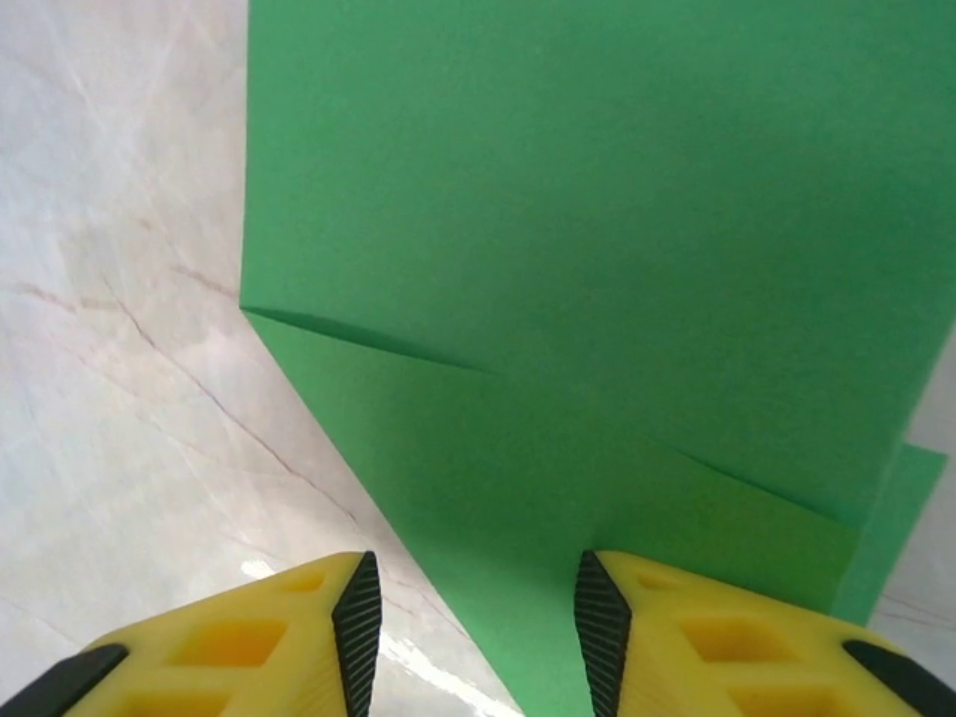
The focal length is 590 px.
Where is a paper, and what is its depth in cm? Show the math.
Location: (598, 224)
Edge pixels: (275, 358), (934, 358)
Span in the image = 934 - 275 = 659 px
Actual span ≈ 9.5 cm
Depth = focal length · actual span / span in the image = 590 · 9.5 / 659 = 8.5 cm
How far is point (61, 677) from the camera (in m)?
0.06
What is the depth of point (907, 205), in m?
0.07
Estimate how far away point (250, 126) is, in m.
0.09
